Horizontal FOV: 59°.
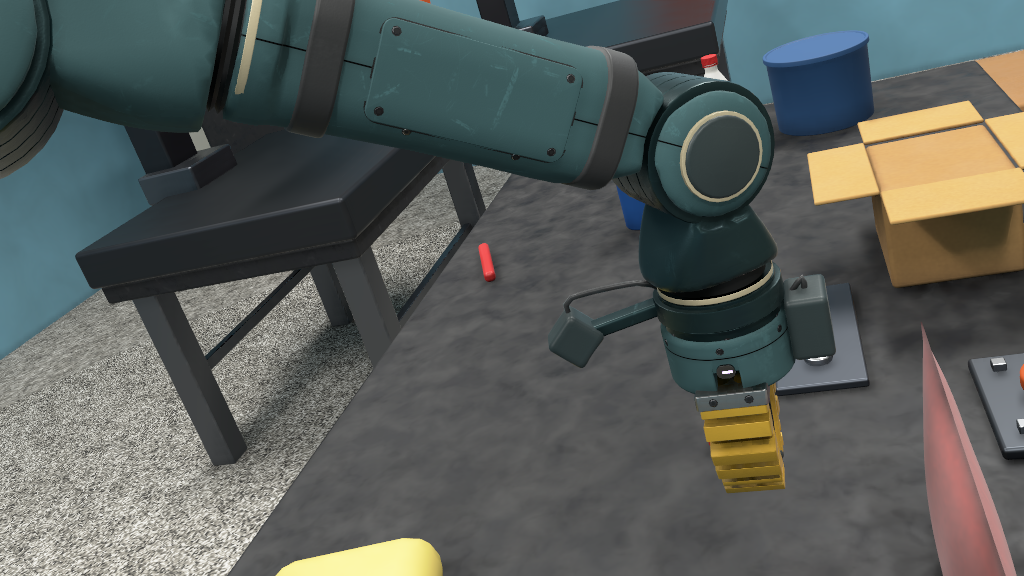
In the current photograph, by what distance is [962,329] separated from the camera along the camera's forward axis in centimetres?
94.4

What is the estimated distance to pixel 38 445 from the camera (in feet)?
11.71

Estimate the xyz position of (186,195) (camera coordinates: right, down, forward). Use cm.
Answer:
(-106.0, -30.1, 296.3)

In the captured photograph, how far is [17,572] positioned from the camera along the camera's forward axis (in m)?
2.73

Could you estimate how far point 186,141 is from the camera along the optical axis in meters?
3.13

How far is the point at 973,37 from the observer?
4633 millimetres

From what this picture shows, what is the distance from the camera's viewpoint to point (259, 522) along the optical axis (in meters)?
2.61

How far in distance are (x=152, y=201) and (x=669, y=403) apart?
2.54 meters

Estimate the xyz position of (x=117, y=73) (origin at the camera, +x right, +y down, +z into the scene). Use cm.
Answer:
(-14.7, -8.0, 33.8)

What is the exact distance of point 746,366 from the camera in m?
0.48

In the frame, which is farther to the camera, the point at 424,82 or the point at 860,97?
the point at 860,97

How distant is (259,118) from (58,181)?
553.7 cm

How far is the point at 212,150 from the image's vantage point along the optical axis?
10.294 ft

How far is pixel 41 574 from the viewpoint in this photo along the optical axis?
105.74 inches

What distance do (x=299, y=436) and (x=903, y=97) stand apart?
2.13 meters

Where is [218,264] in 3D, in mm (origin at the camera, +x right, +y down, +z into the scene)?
(-817, -65, 2533)

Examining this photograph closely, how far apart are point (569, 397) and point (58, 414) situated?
3.41 m

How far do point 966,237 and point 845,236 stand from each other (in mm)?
221

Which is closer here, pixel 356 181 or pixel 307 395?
pixel 356 181

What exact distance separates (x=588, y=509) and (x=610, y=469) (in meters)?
0.06

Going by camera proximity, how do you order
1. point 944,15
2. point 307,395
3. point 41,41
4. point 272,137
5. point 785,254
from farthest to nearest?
point 944,15 → point 272,137 → point 307,395 → point 785,254 → point 41,41

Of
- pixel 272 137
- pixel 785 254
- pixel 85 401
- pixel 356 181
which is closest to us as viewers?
pixel 785 254

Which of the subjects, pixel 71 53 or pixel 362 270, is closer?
pixel 71 53
